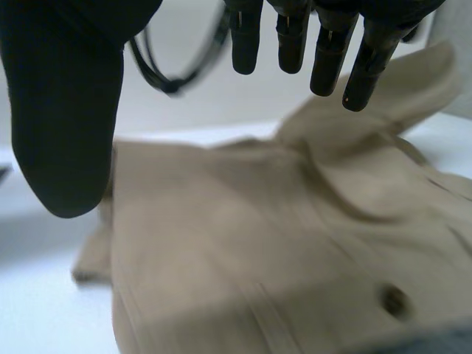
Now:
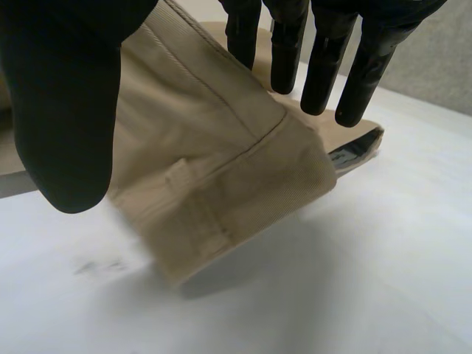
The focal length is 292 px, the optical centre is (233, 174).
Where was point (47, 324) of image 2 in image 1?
out of view
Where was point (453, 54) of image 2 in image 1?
out of view
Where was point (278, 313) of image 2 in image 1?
out of view
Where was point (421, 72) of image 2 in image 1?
out of view
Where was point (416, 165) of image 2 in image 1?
out of view
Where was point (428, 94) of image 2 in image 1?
out of view
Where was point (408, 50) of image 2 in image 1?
out of view
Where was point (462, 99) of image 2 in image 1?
out of view
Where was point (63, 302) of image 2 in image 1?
out of view
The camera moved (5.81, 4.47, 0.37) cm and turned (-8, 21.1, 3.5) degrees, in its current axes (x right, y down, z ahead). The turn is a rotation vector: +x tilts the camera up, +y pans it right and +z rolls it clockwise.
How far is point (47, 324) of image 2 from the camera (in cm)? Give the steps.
In image 1: out of view, so can't triangulate
Estimated depth ≈ 16.1 cm
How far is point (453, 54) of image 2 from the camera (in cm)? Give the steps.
In image 1: out of view, so can't triangulate
Estimated depth ≈ 54.5 cm
